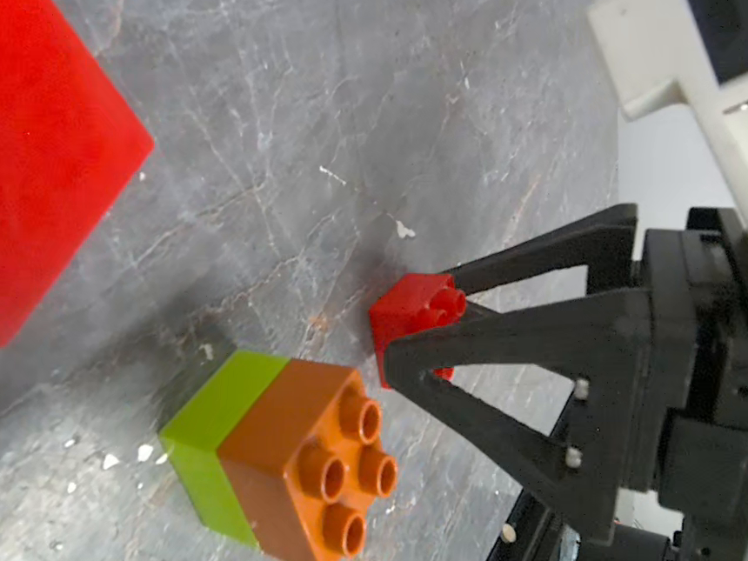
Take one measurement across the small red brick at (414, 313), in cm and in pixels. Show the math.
Actual size ~ 4.0 cm
Edges: (375, 352), (451, 277)
Size in pixels = sqrt((451 - 375)**2 + (352 - 277)**2) = 107 px
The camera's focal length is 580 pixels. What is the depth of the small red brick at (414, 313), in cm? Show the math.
Distance from the camera = focal length * actual size / size in pixels = 580 * 4.0 / 107 = 21.7 cm
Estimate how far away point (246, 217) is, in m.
0.157
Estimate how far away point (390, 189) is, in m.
0.217
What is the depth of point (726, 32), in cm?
13.3
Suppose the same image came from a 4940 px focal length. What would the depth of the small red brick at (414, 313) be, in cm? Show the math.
Distance from the camera = focal length * actual size / size in pixels = 4940 * 4.0 / 107 = 184.7 cm
